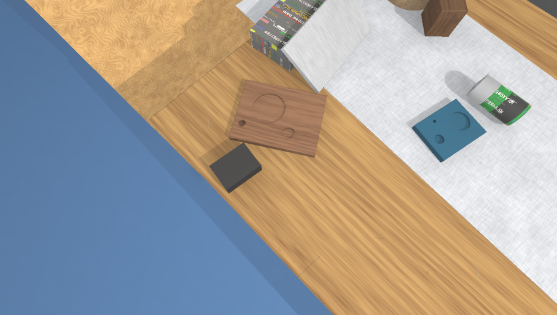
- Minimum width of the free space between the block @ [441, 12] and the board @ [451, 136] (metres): 0.103
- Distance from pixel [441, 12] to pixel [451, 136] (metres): 0.160
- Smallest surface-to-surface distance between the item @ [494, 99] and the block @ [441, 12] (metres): 0.080
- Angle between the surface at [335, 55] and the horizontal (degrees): 35
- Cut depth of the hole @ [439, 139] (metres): 0.004
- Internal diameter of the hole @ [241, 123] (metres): 0.009
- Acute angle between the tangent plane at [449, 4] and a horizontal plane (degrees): 0
